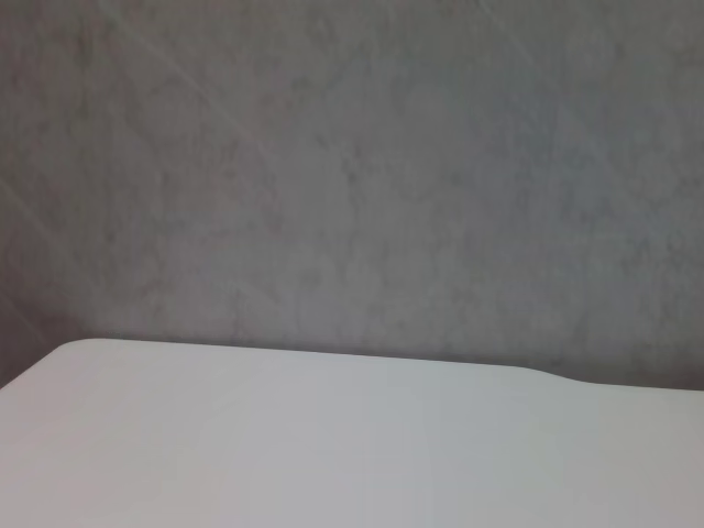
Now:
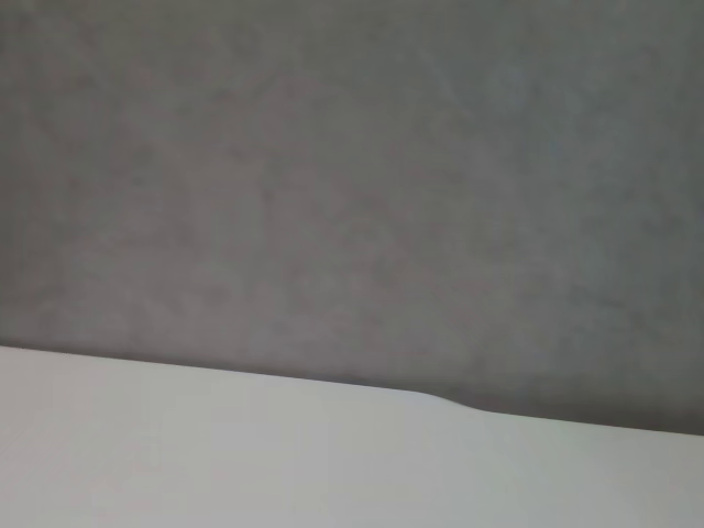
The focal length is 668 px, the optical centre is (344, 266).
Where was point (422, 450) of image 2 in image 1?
[530, 421]
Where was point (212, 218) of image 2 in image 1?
[304, 203]
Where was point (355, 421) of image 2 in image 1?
[458, 396]
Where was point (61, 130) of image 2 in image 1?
[157, 128]
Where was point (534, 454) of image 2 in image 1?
[646, 422]
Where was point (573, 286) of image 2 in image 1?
[676, 249]
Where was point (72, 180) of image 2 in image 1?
[170, 176]
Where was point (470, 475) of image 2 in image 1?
[582, 444]
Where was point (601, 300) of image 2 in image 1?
out of view
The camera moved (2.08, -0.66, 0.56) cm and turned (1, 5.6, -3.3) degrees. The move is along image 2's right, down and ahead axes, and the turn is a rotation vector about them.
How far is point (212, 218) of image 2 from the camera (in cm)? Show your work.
In image 1: (304, 203)
Lens distortion: small
Corrected for the turn = (304, 203) rotated by (-1, -5.6, 3.3) degrees = (241, 210)
Shift in x = 241 - 212 = 29 px
Pixels from centre = 241 - 344 = -103 px
Depth = (focal length * move right - pixels from centre * move ahead) / shift = (668 * 2.08 - (-103) * 0.56) / 29 = (1389.44 - (-57.68)) / 29 = 1447.12 / 29 = 49.9 cm
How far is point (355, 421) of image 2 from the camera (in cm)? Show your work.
In image 1: (458, 396)
Lens distortion: small
Corrected for the turn = (458, 396) rotated by (-1, -5.6, 3.3) degrees = (384, 411)
Shift in x = 384 - 355 = 29 px
Pixels from centre = 384 - 344 = 40 px
Depth = (focal length * move right - pixels from centre * move ahead) / shift = (668 * 2.08 - 40 * 0.56) / 29 = (1389.44 - 22.4) / 29 = 1367.04 / 29 = 47.1 cm
